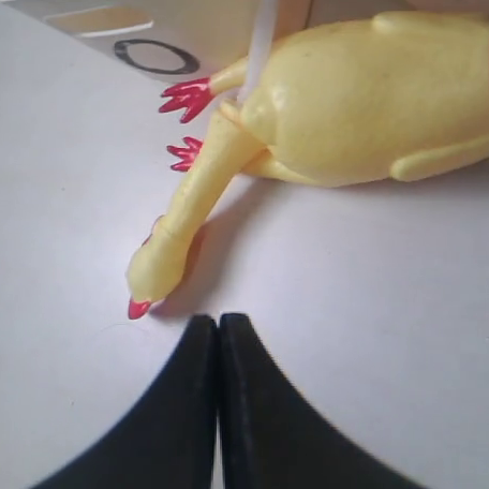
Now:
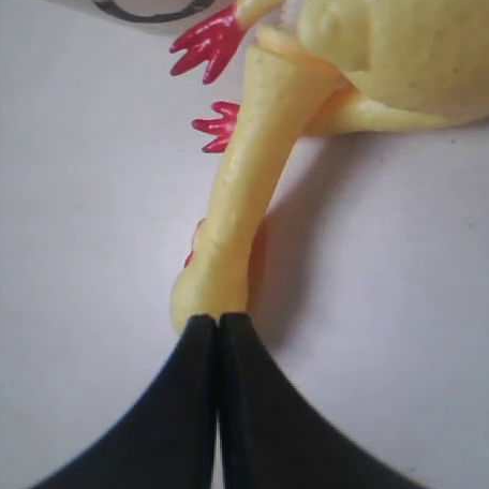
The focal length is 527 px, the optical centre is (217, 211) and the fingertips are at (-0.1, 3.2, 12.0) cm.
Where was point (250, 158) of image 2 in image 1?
[203, 180]
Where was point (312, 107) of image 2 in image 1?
[247, 157]
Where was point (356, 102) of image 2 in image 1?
[273, 160]
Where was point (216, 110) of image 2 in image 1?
[185, 142]
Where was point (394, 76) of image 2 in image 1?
[288, 153]
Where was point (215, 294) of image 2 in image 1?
[163, 266]
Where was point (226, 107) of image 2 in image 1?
[193, 142]
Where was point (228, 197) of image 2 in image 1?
[183, 203]
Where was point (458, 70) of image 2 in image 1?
[320, 158]
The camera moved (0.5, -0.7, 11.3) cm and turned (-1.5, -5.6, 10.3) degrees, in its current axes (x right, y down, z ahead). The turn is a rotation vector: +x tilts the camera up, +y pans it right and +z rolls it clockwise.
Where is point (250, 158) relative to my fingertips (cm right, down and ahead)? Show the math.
Match in image 1: (203, 180)
Lens distortion: small
Without the rotation = (203, 180) rotated by (1.5, 5.6, -10.3) degrees = (248, 165)
Parallax in y = 165 − 158 = 7 px, too small to triangulate
Estimated depth ≈ 21.2 cm
Right of the camera = (x − centre x) × depth ÷ focal length = (250 − 217) × 21.2 ÷ 527 = 1.3 cm
Down from the camera = (y − centre y) × depth ÷ focal length = (158 − 211) × 21.2 ÷ 527 = -2.1 cm
From the fingertips = (right, down, depth) − fingertips = (1.3, -2.1, 21.2) − (-0.1, 3.2, 12.0) = (1.4, -5.3, 9.2) cm
Between the fingers? no
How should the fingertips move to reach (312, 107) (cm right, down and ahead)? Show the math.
Match in image 1: (247, 157)
Lens distortion: small
Without the rotation = (247, 157) rotated by (1.5, 5.6, -10.3) degrees = (287, 133)
Parallax in y = 133 − 107 = 26 px
Pixels from centre = 133 − 211 = -78 px
Depth = (focal length × move down − pixels from centre × move ahead) ÷ parallax = (527 × (-0.7) − (-78) × 11.3) ÷ 26 = (-368.9 − (-881.4)) ÷ 26 = 512.5 ÷ 26 = 19.7 cm
Right of the camera = (x − centre x) × depth ÷ focal length = (312 − 217) × 19.7 ÷ 527 = 3.6 cm
Down from the camera = (y − centre y) × depth ÷ focal length = (107 − 211) × 19.7 ÷ 527 = -3.9 cm
From the fingertips = (right, down, depth) − fingertips = (3.6, -3.9, 19.7) − (-0.1, 3.2, 12.0) = (3.7, -7.1, 7.7) cm
Between the fingers? no
